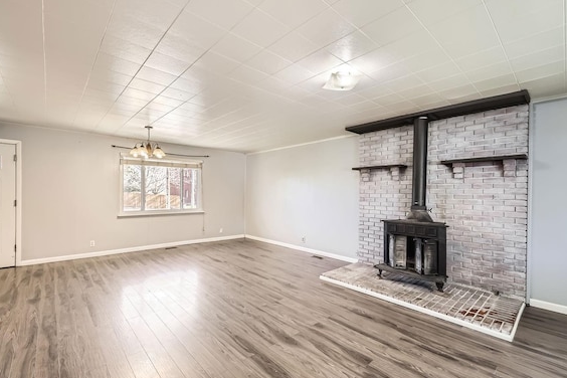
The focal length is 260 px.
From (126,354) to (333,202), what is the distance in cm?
445

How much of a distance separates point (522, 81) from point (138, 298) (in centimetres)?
533

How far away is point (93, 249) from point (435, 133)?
703cm

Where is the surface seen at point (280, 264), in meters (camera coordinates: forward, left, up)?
(5.07, 0.05, -1.50)

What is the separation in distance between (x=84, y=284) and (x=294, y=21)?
4.54m

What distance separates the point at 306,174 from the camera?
638 cm

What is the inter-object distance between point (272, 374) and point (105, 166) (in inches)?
225

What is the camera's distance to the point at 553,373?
6.63 feet

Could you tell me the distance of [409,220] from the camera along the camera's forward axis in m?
3.98

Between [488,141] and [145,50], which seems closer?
[145,50]

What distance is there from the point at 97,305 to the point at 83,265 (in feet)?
7.20

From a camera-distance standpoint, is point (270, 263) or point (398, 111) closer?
point (398, 111)

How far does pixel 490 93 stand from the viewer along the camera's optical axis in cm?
330

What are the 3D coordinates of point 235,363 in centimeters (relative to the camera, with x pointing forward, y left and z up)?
(211, 40, -145)

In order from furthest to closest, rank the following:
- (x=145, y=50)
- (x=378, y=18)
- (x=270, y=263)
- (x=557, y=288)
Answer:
1. (x=270, y=263)
2. (x=557, y=288)
3. (x=145, y=50)
4. (x=378, y=18)

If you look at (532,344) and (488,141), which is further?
(488,141)

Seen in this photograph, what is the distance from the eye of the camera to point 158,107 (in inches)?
152

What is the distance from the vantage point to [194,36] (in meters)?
2.14

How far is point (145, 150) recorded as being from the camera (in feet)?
15.7

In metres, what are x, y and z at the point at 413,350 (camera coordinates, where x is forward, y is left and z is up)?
(2.32, -1.19, -1.48)

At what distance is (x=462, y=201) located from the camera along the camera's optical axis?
389cm

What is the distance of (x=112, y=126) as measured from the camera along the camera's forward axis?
5.00 m

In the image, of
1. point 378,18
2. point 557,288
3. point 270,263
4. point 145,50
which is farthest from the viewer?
point 270,263
